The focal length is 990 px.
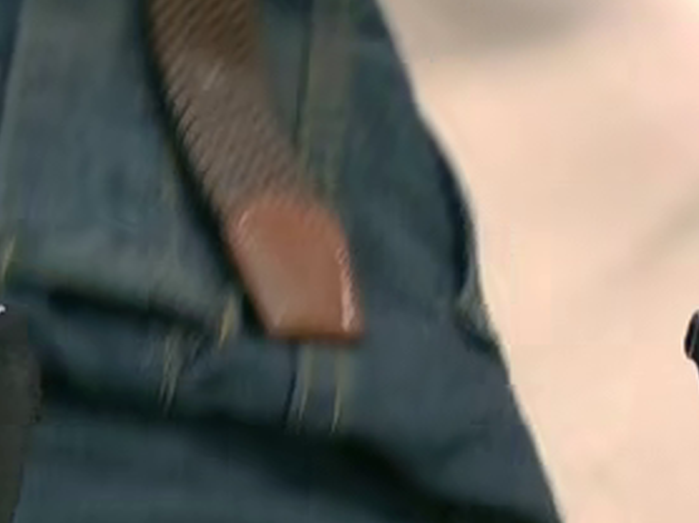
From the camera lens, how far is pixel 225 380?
0.209 metres

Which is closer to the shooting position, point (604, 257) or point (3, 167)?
point (3, 167)

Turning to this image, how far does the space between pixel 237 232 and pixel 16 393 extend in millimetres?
138

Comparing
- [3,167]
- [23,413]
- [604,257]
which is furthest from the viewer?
[604,257]

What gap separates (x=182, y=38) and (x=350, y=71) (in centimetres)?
6.4

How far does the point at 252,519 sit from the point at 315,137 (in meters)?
0.119

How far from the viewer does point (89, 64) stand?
248 mm

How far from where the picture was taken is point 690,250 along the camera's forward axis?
1.137 ft

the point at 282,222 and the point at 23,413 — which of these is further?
the point at 282,222

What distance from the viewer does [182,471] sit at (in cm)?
20.1

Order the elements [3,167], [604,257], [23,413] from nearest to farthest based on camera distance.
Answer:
[23,413] → [3,167] → [604,257]

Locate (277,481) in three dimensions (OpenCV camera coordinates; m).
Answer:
(-0.015, 0.047, 0.209)

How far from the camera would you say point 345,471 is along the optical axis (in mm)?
216

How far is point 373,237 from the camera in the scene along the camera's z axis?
0.876ft

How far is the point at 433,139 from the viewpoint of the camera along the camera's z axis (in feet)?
1.012

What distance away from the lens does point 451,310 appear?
0.857 feet

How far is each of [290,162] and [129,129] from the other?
0.141ft

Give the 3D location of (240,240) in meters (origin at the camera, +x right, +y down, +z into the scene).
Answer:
(-0.025, -0.005, 0.228)

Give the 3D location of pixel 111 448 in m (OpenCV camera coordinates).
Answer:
(-0.048, 0.038, 0.198)

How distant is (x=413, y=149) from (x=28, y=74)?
11.6 centimetres

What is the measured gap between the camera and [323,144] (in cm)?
28.2

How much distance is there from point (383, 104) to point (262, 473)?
139 millimetres
